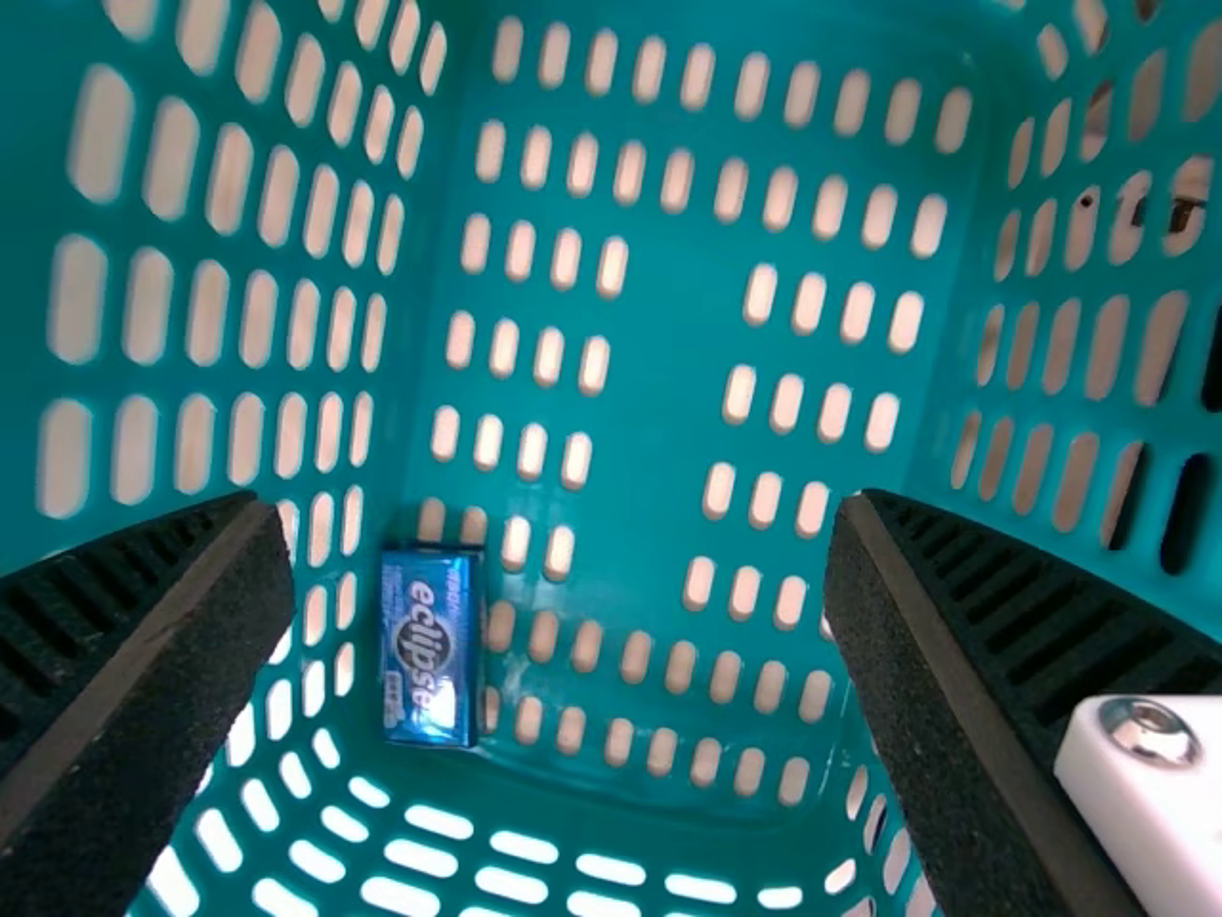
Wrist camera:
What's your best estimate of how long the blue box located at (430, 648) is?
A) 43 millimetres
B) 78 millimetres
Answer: B) 78 millimetres
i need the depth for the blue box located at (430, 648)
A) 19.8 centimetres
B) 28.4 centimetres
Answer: B) 28.4 centimetres
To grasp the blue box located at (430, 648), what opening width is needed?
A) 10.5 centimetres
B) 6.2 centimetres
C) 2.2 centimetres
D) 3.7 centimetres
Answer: D) 3.7 centimetres
